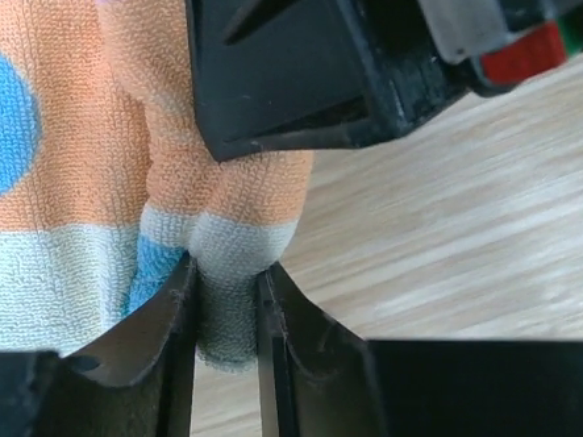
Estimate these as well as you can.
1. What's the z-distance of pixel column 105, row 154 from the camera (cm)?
13.7 centimetres.
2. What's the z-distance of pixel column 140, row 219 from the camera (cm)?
14.2 centimetres.
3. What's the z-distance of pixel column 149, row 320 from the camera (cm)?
9.5 centimetres.
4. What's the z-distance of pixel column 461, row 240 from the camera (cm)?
15.5 centimetres.
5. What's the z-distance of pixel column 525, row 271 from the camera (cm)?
15.6 centimetres.
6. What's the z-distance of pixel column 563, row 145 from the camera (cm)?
14.9 centimetres.
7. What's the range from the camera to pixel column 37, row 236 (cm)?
13.8 centimetres.
